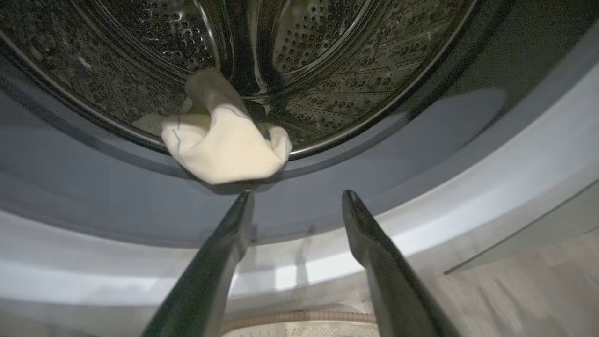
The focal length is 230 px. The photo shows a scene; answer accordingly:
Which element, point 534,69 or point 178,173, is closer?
point 534,69

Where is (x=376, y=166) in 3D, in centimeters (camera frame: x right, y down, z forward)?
(6.5, 0.3, 18.7)

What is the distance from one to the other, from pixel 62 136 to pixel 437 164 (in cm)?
26.2

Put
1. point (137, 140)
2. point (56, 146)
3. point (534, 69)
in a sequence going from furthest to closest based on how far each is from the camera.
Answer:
point (137, 140)
point (56, 146)
point (534, 69)

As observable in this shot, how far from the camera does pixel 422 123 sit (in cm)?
16.9

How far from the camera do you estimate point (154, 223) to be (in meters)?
0.171

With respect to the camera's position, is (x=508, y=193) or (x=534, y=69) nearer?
(x=534, y=69)

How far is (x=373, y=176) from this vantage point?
0.185 metres

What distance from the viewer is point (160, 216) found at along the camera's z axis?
17.6cm

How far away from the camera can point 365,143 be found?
0.200 meters

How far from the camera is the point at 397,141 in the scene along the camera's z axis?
18.2 centimetres

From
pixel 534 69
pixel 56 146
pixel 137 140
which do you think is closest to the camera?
pixel 534 69

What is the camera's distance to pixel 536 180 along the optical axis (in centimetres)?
16.9

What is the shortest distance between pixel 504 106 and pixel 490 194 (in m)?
0.090

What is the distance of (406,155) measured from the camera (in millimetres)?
174

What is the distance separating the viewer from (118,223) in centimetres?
15.7

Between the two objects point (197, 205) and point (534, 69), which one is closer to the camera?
point (534, 69)

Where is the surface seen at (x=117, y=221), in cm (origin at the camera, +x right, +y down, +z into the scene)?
(-12.6, 4.0, 15.8)

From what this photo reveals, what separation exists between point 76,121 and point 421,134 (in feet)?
0.853

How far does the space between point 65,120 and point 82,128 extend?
11 millimetres

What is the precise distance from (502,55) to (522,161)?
9.5 centimetres

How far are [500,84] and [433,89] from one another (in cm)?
4.2

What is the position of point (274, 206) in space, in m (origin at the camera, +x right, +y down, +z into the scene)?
(-0.020, 0.037, 0.197)
